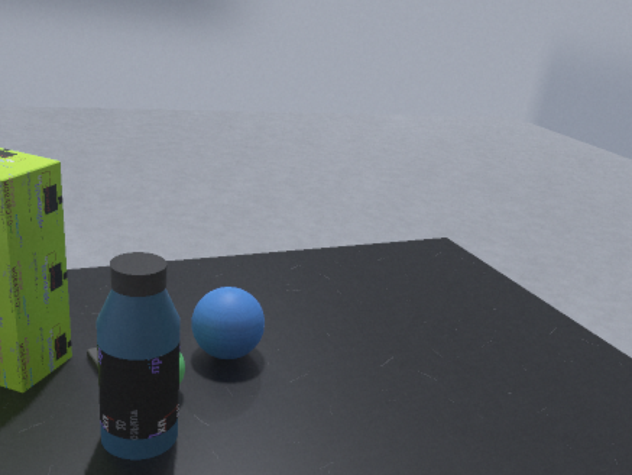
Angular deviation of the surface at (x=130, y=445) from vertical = 1°
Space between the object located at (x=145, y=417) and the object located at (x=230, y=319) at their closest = 6.0 centimeters
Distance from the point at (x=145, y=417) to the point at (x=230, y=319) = 10.9 centimeters
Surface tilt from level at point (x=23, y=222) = 90°
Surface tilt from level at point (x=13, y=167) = 1°
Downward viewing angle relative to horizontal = 22°
